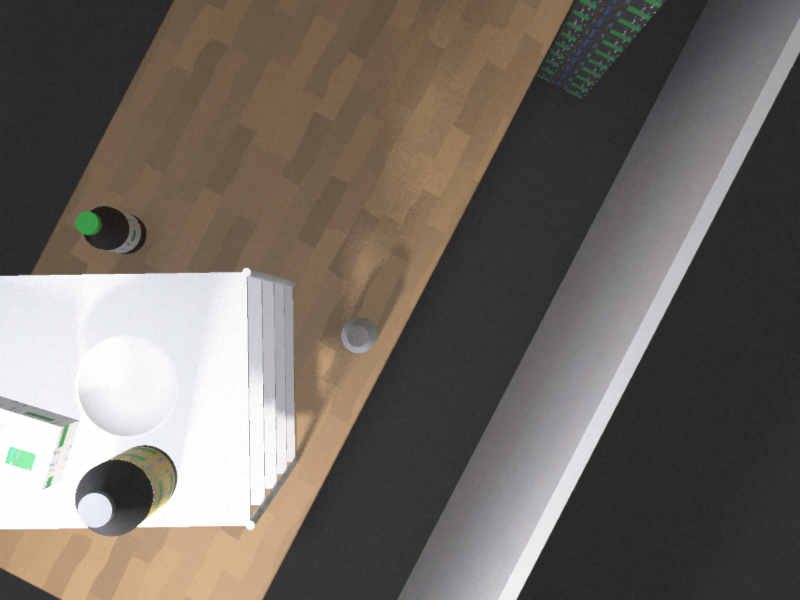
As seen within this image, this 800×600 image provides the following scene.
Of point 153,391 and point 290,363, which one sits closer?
point 153,391

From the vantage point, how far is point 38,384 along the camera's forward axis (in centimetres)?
128.2

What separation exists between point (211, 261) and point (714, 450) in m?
1.317

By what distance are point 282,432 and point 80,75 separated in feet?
4.248

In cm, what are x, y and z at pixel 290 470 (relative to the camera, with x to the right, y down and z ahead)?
(-15.2, 23.6, 170.2)

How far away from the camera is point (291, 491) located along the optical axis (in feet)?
5.993

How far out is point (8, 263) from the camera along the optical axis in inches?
104.56

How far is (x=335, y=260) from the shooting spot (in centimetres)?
183.0

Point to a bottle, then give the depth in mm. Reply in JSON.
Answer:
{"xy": [112, 230], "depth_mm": 1663}

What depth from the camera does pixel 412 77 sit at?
183.2 centimetres

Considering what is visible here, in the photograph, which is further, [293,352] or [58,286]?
[293,352]

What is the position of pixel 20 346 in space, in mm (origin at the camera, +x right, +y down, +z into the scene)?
(-396, 49, 1282)

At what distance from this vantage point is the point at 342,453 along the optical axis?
2.651 m

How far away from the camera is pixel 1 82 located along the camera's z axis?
104.70 inches

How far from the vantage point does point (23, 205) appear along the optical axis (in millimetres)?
2657

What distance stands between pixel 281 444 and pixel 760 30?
0.921 meters

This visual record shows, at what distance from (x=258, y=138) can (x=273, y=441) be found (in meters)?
0.507

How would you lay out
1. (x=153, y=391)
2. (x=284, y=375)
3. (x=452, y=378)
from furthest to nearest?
(x=452, y=378)
(x=284, y=375)
(x=153, y=391)
